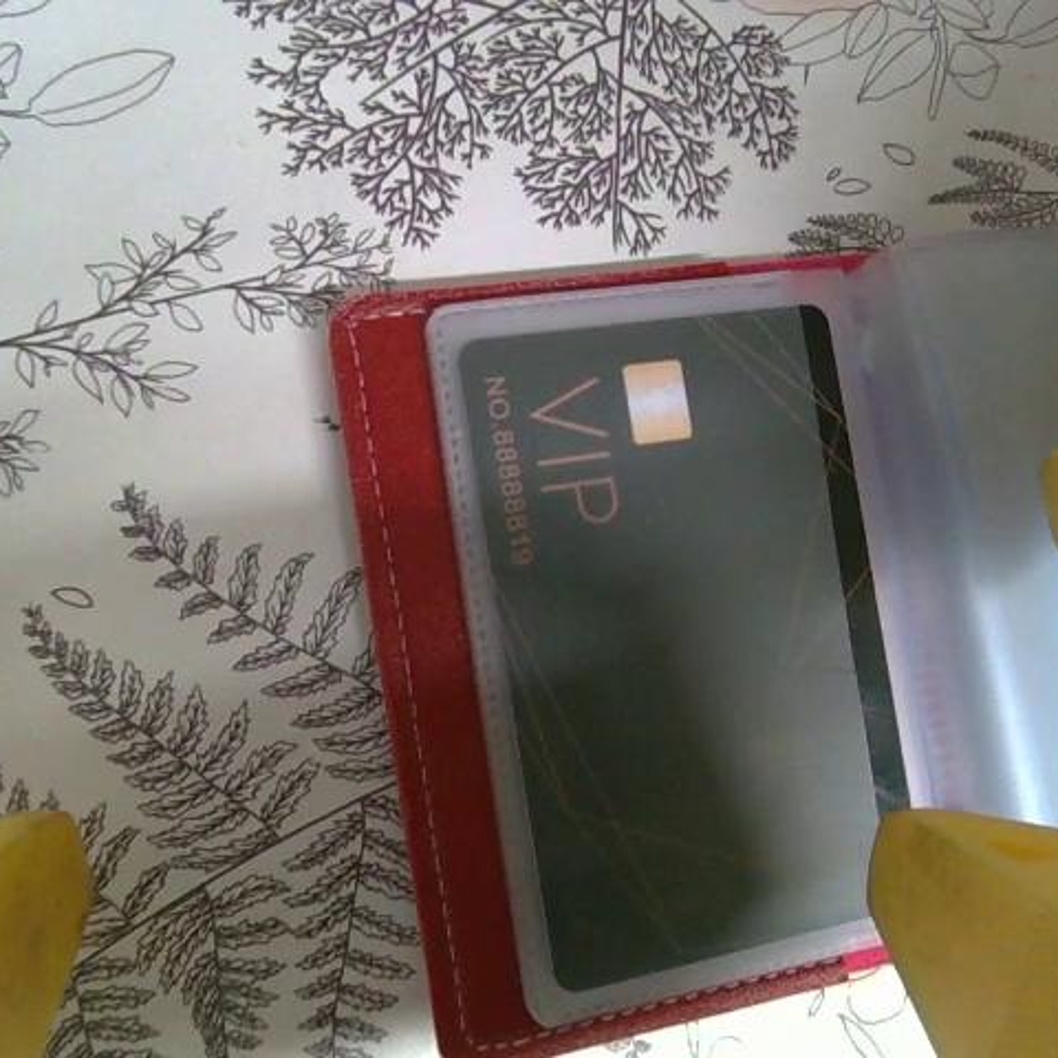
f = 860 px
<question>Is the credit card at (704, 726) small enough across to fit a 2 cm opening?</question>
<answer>nope</answer>
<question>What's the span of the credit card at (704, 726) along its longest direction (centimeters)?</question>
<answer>8.6 cm</answer>
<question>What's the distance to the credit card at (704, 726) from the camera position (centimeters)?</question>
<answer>11.5 cm</answer>
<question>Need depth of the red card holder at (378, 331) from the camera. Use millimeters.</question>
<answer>114 mm</answer>
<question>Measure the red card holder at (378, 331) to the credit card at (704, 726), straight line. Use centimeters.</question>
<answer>6.8 cm</answer>
